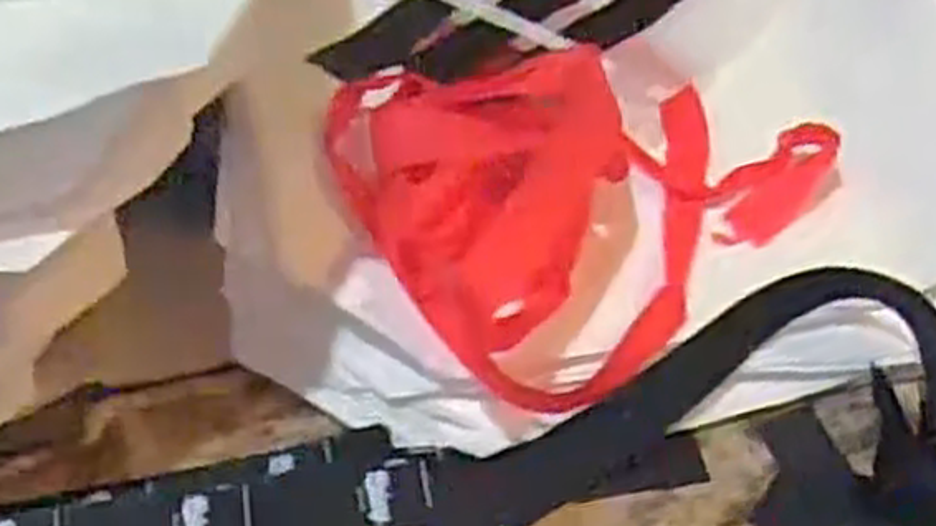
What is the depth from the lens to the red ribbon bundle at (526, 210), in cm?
49.4
